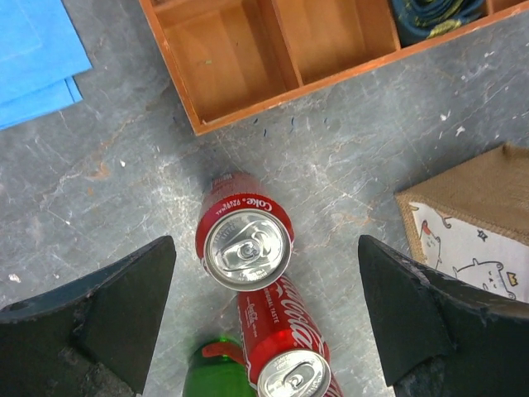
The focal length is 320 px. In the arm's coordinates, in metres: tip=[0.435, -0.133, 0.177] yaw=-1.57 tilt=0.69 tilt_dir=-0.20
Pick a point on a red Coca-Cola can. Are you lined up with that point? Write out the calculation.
Red Coca-Cola can: at (287, 357)
Going straight down, the gripper lands at: (252, 214)
Gap right in the picture ~ 0.023 m
Gap up in the picture ~ -0.105 m
Picture right, in the arm's axes = (cos(yaw), sin(yaw)) = (cos(-1.57), sin(-1.57)) = (0.001, -1.000)
Picture up, in the arm's axes = (-sin(yaw), cos(yaw)) = (1.000, 0.001)
Move = gap right * picture right + gap up * picture up = 0.023 * (0.001, -1.000) + (-0.105) * (1.000, 0.001) = (-0.105, -0.023) m
Target = tip + move = (0.435, -0.133) + (-0.105, -0.023) = (0.330, -0.156) m
Length of the move = sqrt((-0.105)**2 + (-0.023)**2) = 0.107 m
Lined up (within 0.02 m)? 0.107 >= 0.02, so no
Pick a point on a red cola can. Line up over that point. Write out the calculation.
Red cola can: at (245, 233)
Going straight down, the gripper lands at: (252, 214)
Gap right in the picture ~ -0.004 m
Gap up in the picture ~ -0.011 m
Picture right, in the arm's axes = (cos(yaw), sin(yaw)) = (cos(-1.57), sin(-1.57)) = (0.001, -1.000)
Picture up, in the arm's axes = (-sin(yaw), cos(yaw)) = (1.000, 0.001)
Move = gap right * picture right + gap up * picture up = -0.004 * (0.001, -1.000) + (-0.011) * (1.000, 0.001) = (-0.011, 0.004) m
Target = tip + move = (0.435, -0.133) + (-0.011, 0.004) = (0.424, -0.129) m
Length of the move = sqrt((-0.011)**2 + 0.004**2) = 0.012 m
Lined up already (within 0.02 m)? 0.012 < 0.02, so yes
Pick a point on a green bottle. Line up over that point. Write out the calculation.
Green bottle: at (216, 372)
Going straight down, the gripper lands at: (252, 214)
Gap right in the picture ~ -0.028 m
Gap up in the picture ~ -0.162 m
Picture right, in the arm's axes = (cos(yaw), sin(yaw)) = (cos(-1.57), sin(-1.57)) = (0.001, -1.000)
Picture up, in the arm's axes = (-sin(yaw), cos(yaw)) = (1.000, 0.001)
Move = gap right * picture right + gap up * picture up = -0.028 * (0.001, -1.000) + (-0.162) * (1.000, 0.001) = (-0.162, 0.028) m
Target = tip + move = (0.435, -0.133) + (-0.162, 0.028) = (0.273, -0.105) m
Length of the move = sqrt((-0.162)**2 + 0.028**2) = 0.164 m
Lined up already (within 0.02 m)? 0.164 >= 0.02, so no
